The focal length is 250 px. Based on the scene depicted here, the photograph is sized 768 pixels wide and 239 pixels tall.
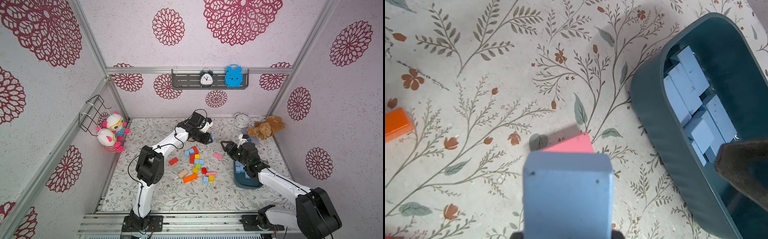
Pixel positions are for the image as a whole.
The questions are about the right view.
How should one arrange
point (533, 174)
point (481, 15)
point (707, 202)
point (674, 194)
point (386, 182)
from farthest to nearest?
point (674, 194)
point (707, 202)
point (481, 15)
point (386, 182)
point (533, 174)

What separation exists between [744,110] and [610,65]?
8.27 inches

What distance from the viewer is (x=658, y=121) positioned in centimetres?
27.9

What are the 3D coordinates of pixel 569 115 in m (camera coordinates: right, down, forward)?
(-0.009, -0.005, 0.275)

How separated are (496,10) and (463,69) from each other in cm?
6.8

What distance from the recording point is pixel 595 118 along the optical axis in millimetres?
290

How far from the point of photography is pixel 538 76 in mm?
264

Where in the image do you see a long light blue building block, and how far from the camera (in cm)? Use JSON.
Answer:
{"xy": [568, 223], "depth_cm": 7.9}

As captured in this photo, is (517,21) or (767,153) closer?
(767,153)

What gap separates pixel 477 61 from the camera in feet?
0.779

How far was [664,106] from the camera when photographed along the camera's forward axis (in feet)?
0.848

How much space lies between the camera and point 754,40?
450 millimetres

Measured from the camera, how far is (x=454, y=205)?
0.219m

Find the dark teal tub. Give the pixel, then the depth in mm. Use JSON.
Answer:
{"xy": [666, 129], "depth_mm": 272}

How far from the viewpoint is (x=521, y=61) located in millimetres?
258

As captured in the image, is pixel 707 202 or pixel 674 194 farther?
pixel 674 194

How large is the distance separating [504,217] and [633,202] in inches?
5.68

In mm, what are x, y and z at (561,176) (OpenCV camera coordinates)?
(-5, 15, 76)

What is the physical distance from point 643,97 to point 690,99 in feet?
0.270
